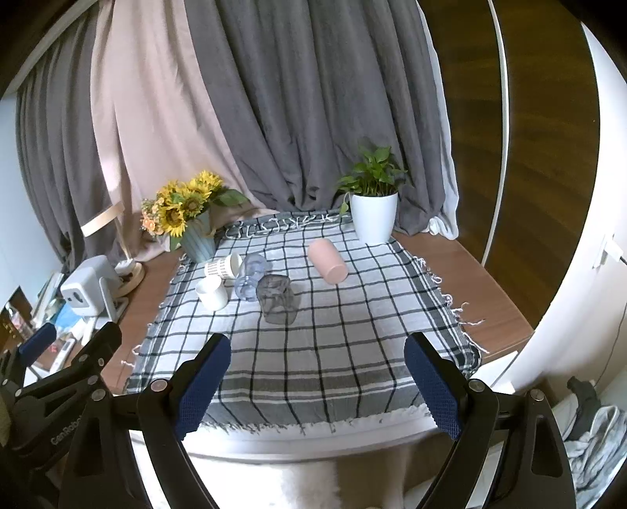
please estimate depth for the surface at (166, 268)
740 mm.
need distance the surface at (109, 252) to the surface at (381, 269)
1117 mm.
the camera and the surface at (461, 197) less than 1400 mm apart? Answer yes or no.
Yes.
